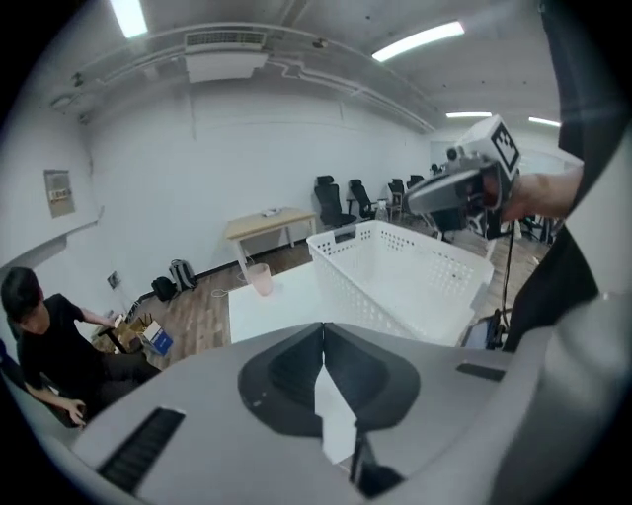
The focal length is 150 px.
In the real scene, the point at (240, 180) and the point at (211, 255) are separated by 1.3 m, point to point.
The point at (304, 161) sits 2.3 m from the camera.
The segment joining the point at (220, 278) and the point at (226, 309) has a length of 0.8 m.
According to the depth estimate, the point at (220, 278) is 2.0 m from the camera.
